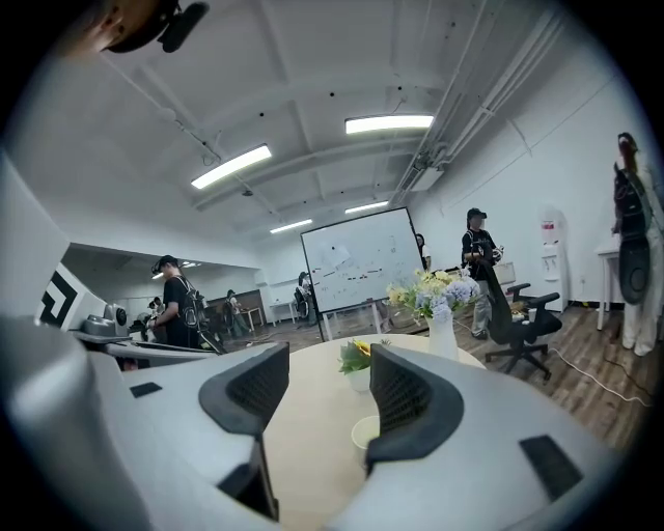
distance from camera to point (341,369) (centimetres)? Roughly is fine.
43 centimetres
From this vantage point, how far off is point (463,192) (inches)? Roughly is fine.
96 inches
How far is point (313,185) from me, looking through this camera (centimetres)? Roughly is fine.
345 centimetres
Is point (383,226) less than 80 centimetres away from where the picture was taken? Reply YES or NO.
NO
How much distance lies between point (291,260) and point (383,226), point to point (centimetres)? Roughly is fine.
371 centimetres
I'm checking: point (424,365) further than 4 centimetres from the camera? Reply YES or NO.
YES
